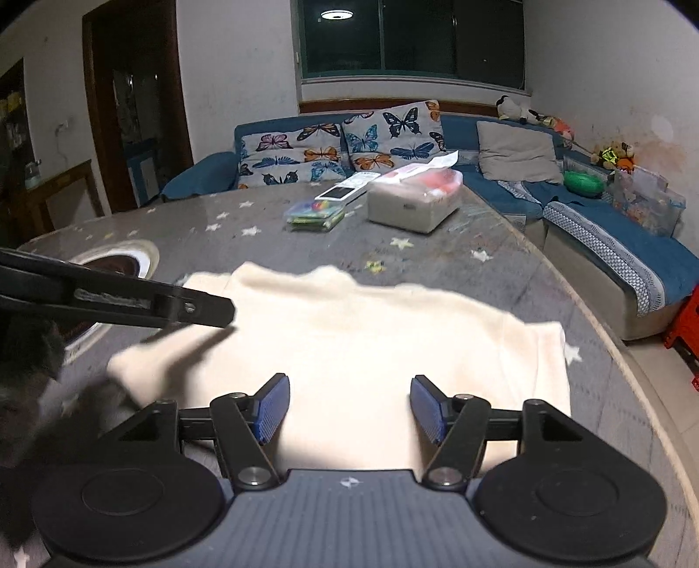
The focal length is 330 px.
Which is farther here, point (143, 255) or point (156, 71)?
point (156, 71)

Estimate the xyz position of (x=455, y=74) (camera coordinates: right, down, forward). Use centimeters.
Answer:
(95.1, -202.9, 227.6)

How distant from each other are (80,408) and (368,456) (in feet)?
0.726

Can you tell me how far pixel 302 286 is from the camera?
248mm

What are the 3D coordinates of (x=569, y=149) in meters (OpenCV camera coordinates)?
(1.648, -1.137, 1.812)

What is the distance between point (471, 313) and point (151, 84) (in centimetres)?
436.1

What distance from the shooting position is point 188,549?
3.4 cm

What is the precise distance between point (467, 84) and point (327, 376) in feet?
9.503

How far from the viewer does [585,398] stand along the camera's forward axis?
170 millimetres

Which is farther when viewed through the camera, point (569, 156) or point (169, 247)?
point (569, 156)

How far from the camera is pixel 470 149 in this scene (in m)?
1.871

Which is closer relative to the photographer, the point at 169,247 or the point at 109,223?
the point at 169,247

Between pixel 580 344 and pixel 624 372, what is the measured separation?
4.7cm

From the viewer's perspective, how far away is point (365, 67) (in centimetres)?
223.7

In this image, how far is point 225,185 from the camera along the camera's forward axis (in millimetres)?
1565

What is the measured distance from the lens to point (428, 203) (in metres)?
0.346

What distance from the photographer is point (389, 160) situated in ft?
5.825

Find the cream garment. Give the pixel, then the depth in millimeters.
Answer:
(371,332), 203 millimeters
